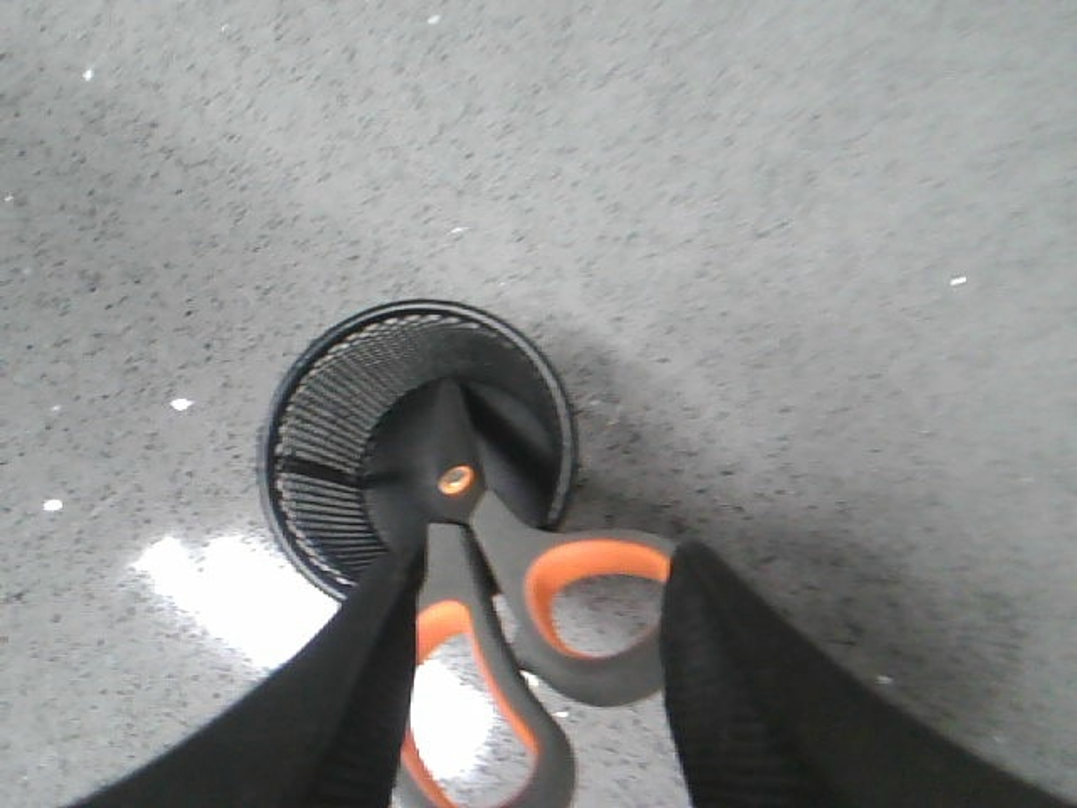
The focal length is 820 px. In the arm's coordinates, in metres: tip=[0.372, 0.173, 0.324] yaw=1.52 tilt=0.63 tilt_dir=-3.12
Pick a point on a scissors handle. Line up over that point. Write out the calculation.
Scissors handle: at (532, 563)
Spot straight below the gripper: (565, 611)
Error right in the image ≈ -0.008 m
Error up in the image ≈ 0.012 m
Image right, in the arm's axes = (cos(yaw), sin(yaw)) = (cos(1.52), sin(1.52)) = (0.051, 0.999)
Image up, in the arm's axes = (-sin(yaw), cos(yaw)) = (-0.999, 0.051)
Move = error right × image right + error up × image up = -0.008 × (0.051, 0.999) + 0.012 × (-0.999, 0.051) = (-0.012, -0.007) m
New position = tip + move = (0.372, 0.173) + (-0.012, -0.007) = (0.360, 0.166) m
Length of the move = √((-0.012)² + (-0.007)²) = 0.014 m
Lined up to begin with (within 0.02 m)? 0.014 < 0.02, so yes
